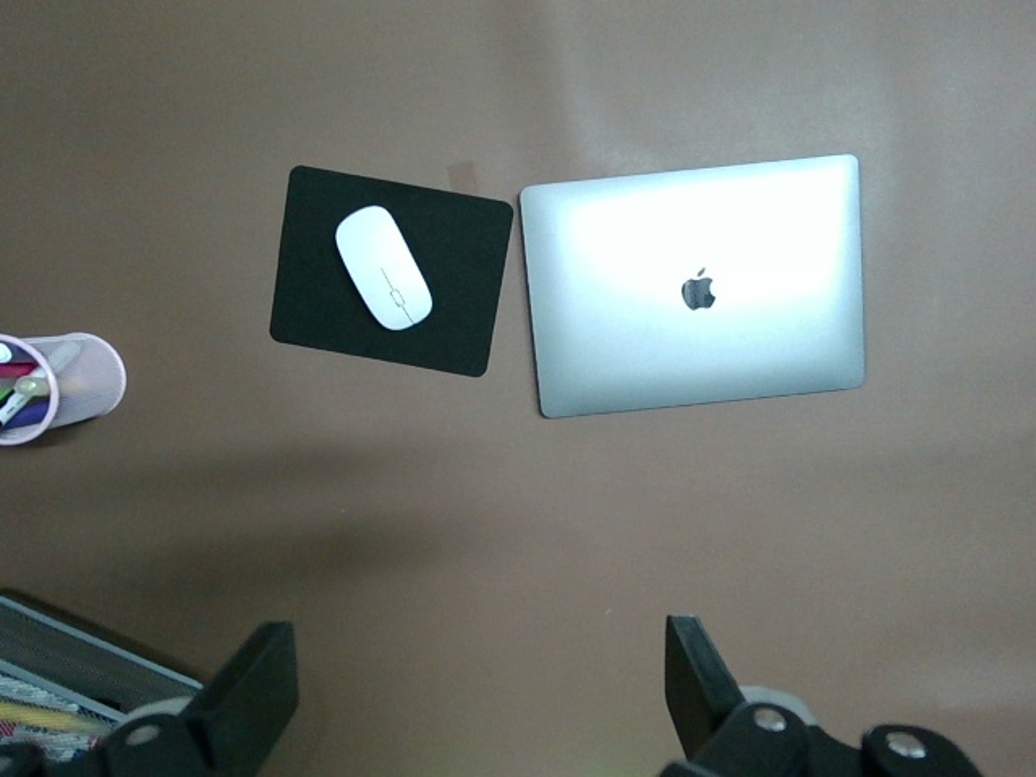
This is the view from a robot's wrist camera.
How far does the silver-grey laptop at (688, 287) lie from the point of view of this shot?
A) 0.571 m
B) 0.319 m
A
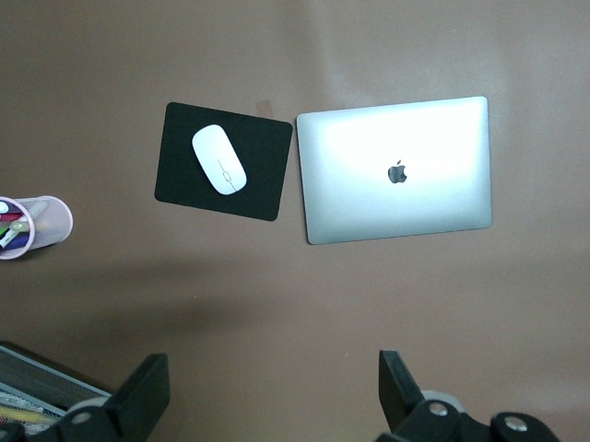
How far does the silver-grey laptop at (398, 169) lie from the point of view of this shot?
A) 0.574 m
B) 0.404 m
A
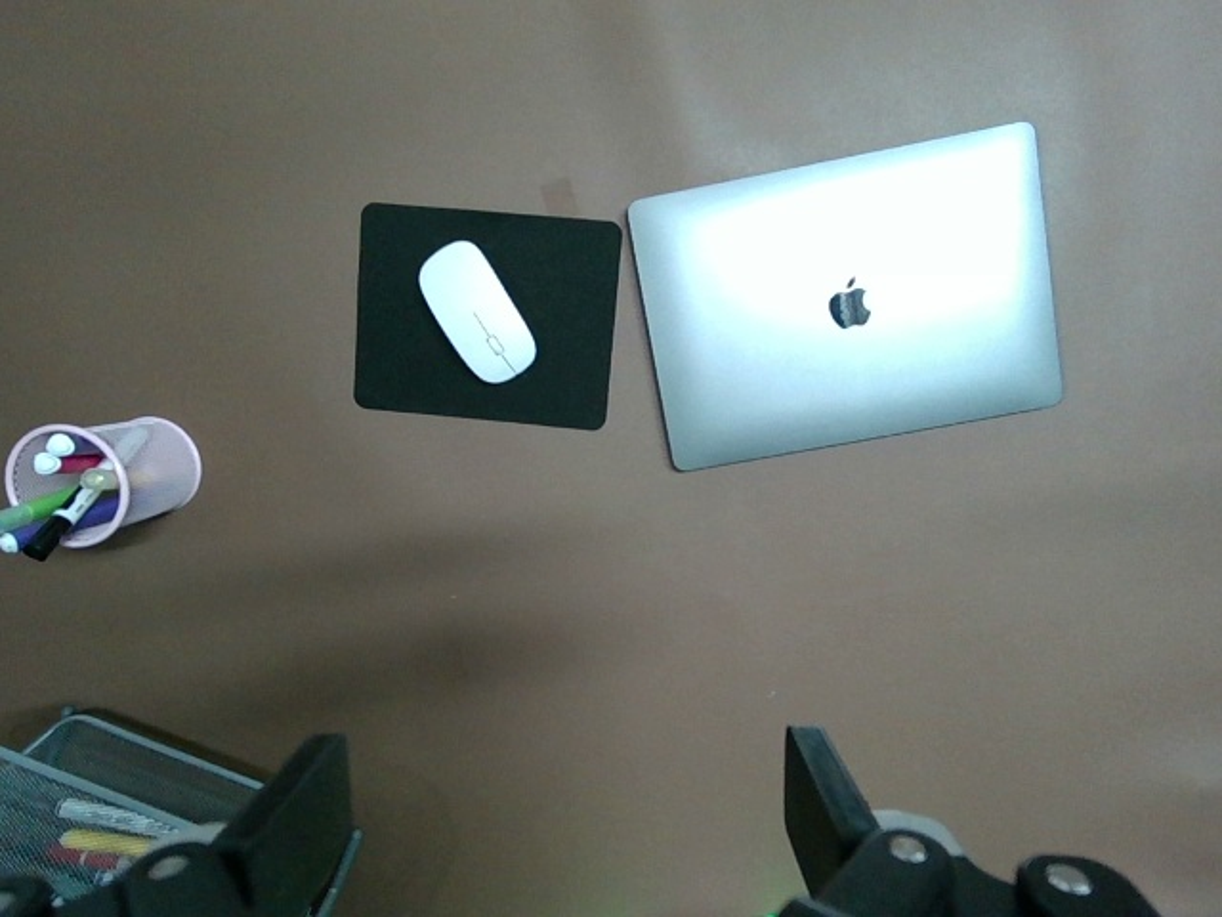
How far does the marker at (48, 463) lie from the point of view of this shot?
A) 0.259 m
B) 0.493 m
B
